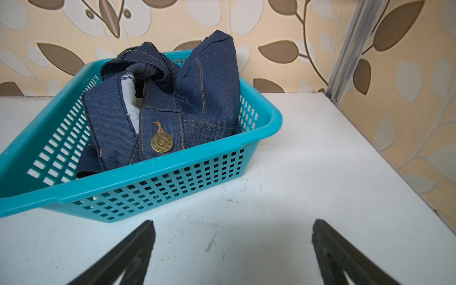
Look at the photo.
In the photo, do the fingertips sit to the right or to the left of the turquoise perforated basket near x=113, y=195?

Right.

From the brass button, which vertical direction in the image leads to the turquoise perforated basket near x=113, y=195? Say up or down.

Down.

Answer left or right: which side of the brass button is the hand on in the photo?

Right.

